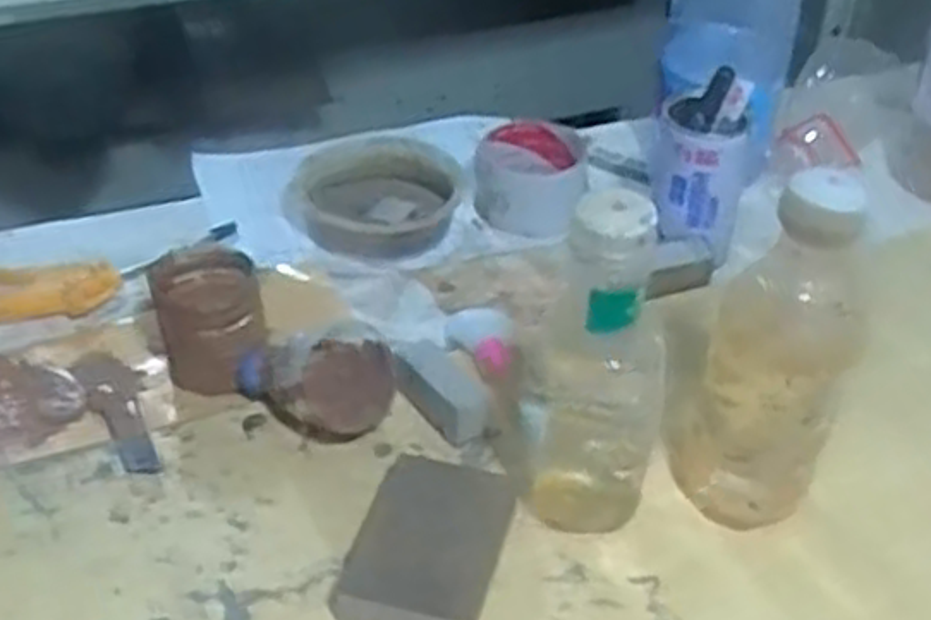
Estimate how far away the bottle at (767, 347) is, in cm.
59.4
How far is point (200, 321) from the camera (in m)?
0.69
